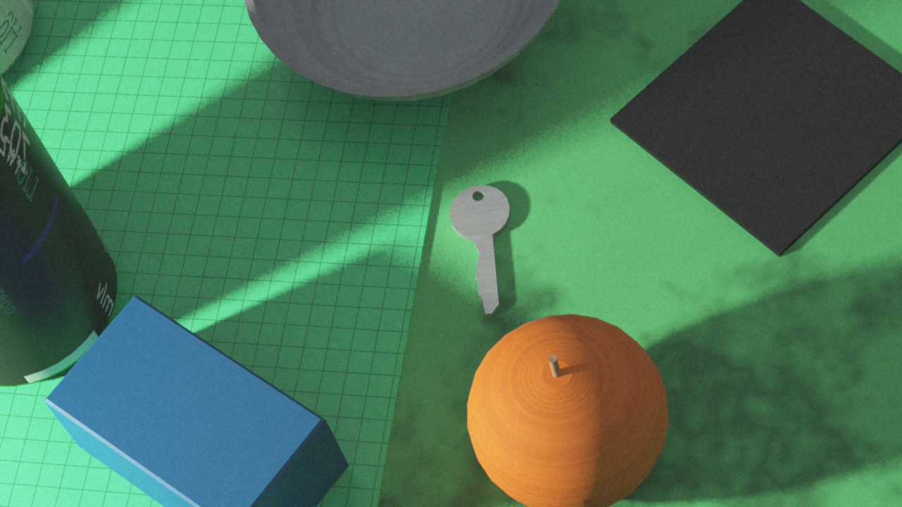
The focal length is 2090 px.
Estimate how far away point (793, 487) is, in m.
0.642
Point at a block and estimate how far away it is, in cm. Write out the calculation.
Pixel: (192, 420)
Edges: (152, 498), (241, 365)
Size in the image = √((241 - 152)² + (498 - 365)²) = 160 px
True size ≈ 5.2 cm
Distance from the camera = focal length × true size / size in the image = 2090 × 5.2 / 160 = 67.9 cm
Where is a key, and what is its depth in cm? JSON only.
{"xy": [482, 232], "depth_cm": 70.0}
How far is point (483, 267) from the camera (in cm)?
69.4
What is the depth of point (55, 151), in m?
0.746
